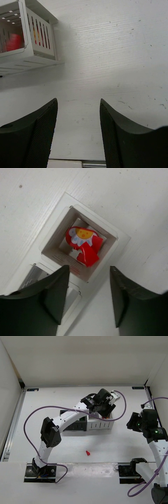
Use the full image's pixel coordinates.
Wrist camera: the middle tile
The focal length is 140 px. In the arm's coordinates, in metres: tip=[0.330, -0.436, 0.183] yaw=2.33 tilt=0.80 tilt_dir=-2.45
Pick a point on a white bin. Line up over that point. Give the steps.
White bin: at (53, 236)
Spot straight below the gripper: (87, 260)
Gap right in the image ~ -0.048 m
Gap up in the image ~ 0.037 m
Image right, in the arm's axes = (cos(yaw), sin(yaw)) = (cos(2.33), sin(2.33)) = (-0.688, 0.725)
Image up, in the arm's axes = (-sin(yaw), cos(yaw)) = (-0.725, -0.688)
Move = gap right * image right + gap up * image up = -0.048 * (-0.688, 0.725) + 0.037 * (-0.725, -0.688) = (0.006, -0.060) m
Target = tip + move = (0.330, -0.436) + (0.006, -0.060) = (0.336, -0.496) m
Length of the move = sqrt(0.006**2 + (-0.060)**2) = 0.060 m
Lined up before the move (within 0.02 m)? 0.060 >= 0.02, so no
